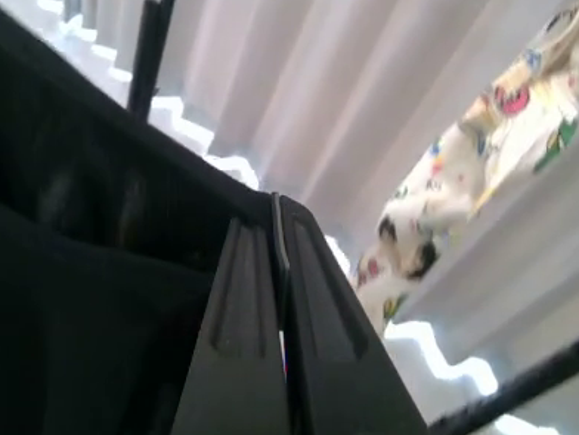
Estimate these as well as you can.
[request] What's the range from the camera to the point at x=300, y=46, in m? Reply in plain English.
[reply] I'd estimate 1.33 m.
[request] Is the point at x=201, y=138 less than 0.8 m from the camera?
[reply] no
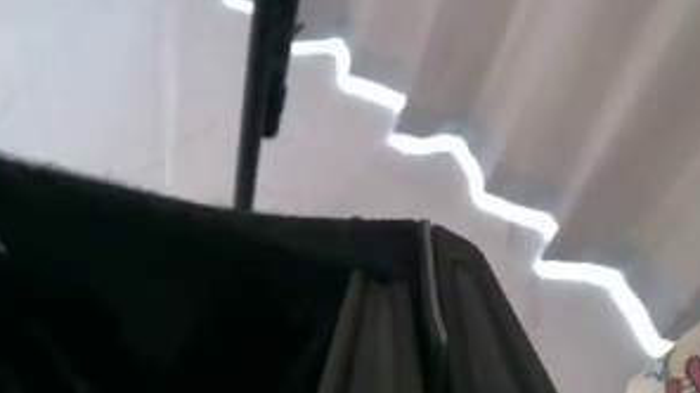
[request] What's the range from the camera to the point at x=197, y=110, in m? Reply in plain English.
[reply] I'd estimate 1.53 m.
[request] Is the point at x=691, y=8 less than 1.7 m from the camera?
[reply] yes
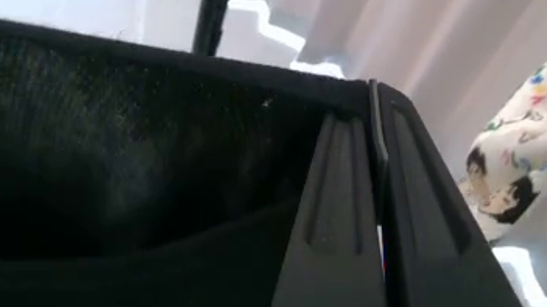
[request] What's the range from the camera to the point at x=524, y=30, in m? Reply in plain English.
[reply] I'd estimate 1.04 m.
[request] Is the point at x=421, y=8 less than 2 m from the camera?
[reply] yes
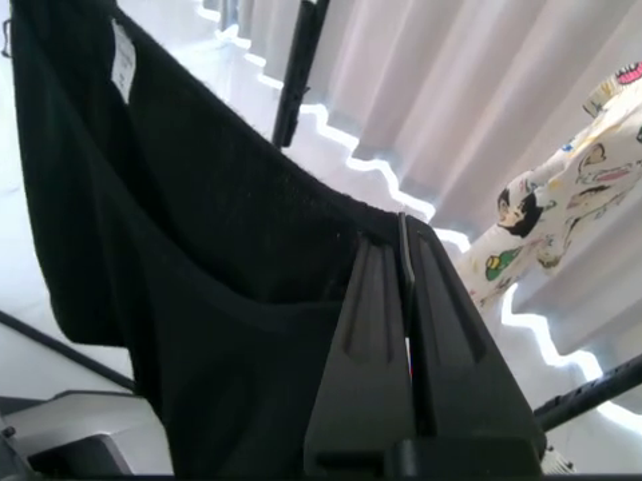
[request] What's the range from the camera to the point at x=462, y=118, in m? Reply in plain English.
[reply] I'd estimate 1.30 m.
[request] Is the point at x=543, y=35 less than 0.4 m from the camera?
[reply] no
